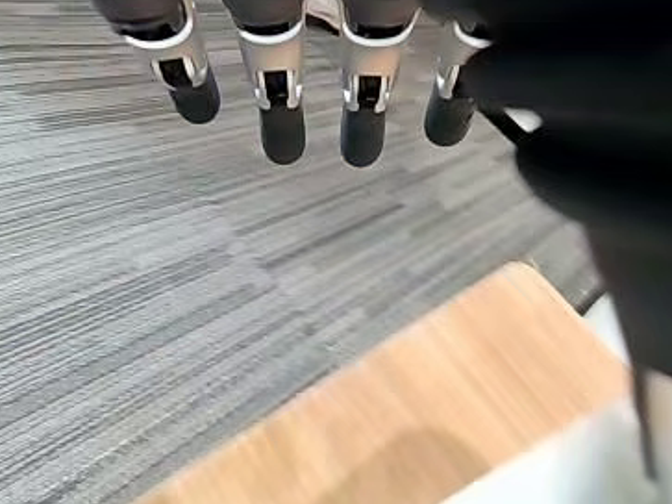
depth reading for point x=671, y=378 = 3in
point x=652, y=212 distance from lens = 3in
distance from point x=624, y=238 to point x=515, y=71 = 1in
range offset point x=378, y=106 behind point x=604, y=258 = 4in
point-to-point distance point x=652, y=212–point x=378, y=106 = 5in
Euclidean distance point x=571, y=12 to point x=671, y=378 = 2in
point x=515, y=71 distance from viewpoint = 3in
